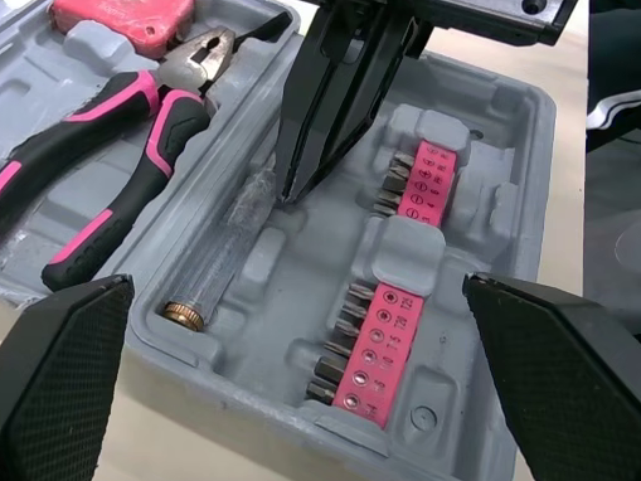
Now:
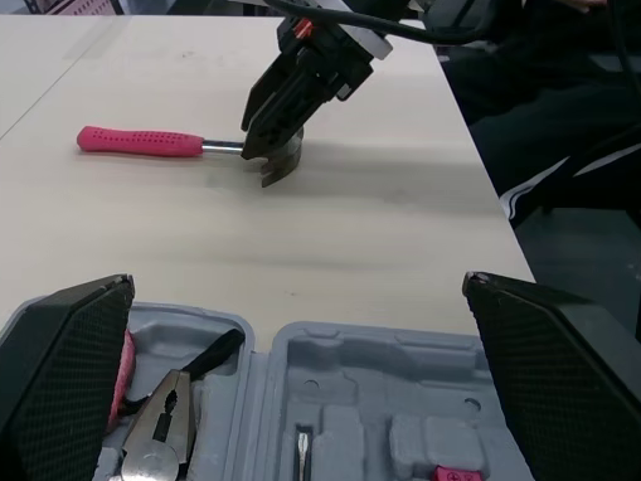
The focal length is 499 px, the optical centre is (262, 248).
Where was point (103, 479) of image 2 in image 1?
[144, 67]
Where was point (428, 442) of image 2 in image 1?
[422, 123]
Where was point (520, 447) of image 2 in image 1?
on the gripper
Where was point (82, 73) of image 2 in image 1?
out of view
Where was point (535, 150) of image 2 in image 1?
out of view
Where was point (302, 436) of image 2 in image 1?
hidden
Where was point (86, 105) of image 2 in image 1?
out of view
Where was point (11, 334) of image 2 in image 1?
on the gripper
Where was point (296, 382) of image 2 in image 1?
hidden
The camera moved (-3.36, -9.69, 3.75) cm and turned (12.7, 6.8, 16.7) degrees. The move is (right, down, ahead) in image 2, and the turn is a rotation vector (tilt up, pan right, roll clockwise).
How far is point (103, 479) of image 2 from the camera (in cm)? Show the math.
Same point in image 1: (144, 67)
Lens distortion: small
Without the rotation = (144, 67) rotated by (-12.7, -6.8, -16.7) degrees = (55, 228)
Disparity in y = 228 - 479 = -251 px
Pixels from centre = 228 - 248 = -20 px
Depth = (focal length * move down - pixels from centre * move ahead) / disparity = (499 * (-9.69) - (-20) * 3.75) / (-251) = (-4835.31 - (-75)) / (-251) = -4760.31 / (-251) = 19.0 cm
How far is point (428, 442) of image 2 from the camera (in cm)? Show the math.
Same point in image 1: (422, 123)
Lens distortion: small
Without the rotation = (422, 123) rotated by (-12.7, -6.8, -16.7) degrees = (331, 207)
Disparity in y = 207 - 442 = -235 px
Pixels from centre = 207 - 248 = -41 px
Depth = (focal length * move down - pixels from centre * move ahead) / disparity = (499 * (-9.69) - (-41) * 3.75) / (-235) = (-4835.31 - (-153.75)) / (-235) = -4681.56 / (-235) = 19.9 cm
